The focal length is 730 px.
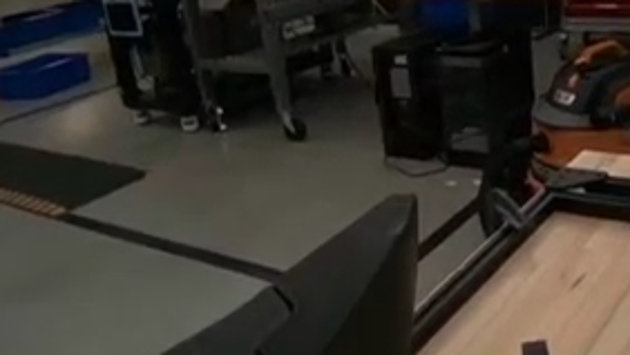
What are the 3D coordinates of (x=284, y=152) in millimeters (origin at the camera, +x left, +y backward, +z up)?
(127, -3516, 121)

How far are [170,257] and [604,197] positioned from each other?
6.907 ft

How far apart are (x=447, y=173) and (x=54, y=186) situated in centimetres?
180.5

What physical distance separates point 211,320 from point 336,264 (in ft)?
7.40

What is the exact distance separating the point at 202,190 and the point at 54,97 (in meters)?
2.34

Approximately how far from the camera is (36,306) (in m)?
2.56

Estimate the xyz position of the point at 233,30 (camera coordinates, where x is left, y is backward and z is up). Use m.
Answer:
(0.407, -3.851, 0.767)

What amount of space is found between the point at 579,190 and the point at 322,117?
124.33 inches

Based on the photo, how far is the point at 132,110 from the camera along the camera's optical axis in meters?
4.54

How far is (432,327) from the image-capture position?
25.22 inches

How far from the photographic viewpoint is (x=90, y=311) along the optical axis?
2.46 m

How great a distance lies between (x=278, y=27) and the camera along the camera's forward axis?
11.610 feet

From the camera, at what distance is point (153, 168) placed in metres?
3.61

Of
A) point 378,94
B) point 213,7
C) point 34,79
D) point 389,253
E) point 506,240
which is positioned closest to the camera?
point 389,253

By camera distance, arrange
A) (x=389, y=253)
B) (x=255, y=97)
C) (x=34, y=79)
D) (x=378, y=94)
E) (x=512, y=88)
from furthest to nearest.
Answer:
(x=34, y=79) → (x=255, y=97) → (x=378, y=94) → (x=512, y=88) → (x=389, y=253)

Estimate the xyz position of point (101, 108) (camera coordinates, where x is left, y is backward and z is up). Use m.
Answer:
(1.266, -4.749, 0.438)

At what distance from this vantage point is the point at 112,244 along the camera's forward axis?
9.497ft

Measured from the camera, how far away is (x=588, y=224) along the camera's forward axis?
0.76 m

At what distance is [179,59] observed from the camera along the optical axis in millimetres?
3992

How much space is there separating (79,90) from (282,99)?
87.13 inches

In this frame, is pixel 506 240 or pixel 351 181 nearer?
pixel 506 240

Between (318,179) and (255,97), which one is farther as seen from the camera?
(255,97)

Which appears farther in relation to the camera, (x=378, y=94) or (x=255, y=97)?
(x=255, y=97)
